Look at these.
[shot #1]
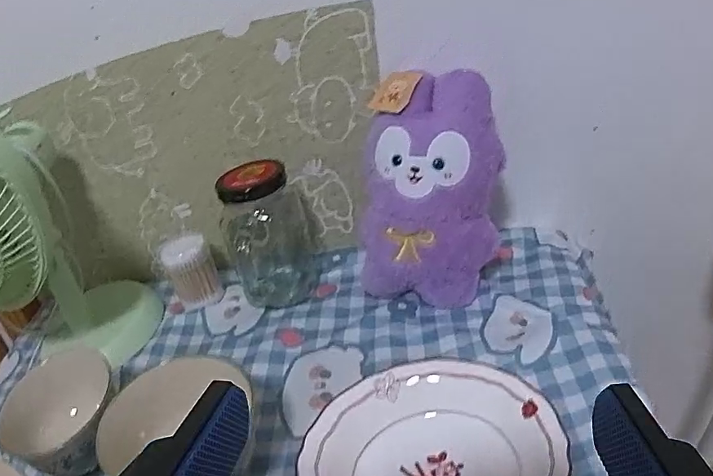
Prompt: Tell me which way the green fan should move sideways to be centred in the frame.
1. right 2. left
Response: 1

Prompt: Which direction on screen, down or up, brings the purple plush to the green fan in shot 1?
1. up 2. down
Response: 2

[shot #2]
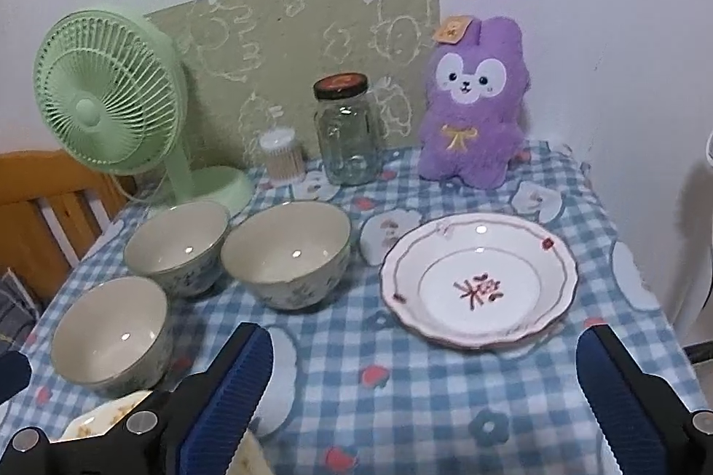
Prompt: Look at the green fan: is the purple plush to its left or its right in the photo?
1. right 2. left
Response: 1

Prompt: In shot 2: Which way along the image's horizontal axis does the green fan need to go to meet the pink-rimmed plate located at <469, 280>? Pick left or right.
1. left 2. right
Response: 2

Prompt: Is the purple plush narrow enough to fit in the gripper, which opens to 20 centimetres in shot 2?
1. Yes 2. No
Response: 1

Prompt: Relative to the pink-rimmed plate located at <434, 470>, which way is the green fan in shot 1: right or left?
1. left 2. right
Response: 1

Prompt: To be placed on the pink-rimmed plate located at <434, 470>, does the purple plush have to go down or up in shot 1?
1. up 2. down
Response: 2

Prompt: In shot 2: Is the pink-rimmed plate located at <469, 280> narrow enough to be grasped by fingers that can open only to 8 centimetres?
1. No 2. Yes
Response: 1

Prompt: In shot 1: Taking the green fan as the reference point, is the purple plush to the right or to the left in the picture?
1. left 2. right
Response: 2

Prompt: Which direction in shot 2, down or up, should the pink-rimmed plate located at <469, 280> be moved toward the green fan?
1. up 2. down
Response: 1

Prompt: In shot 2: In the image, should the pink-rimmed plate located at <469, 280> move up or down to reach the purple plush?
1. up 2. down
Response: 1

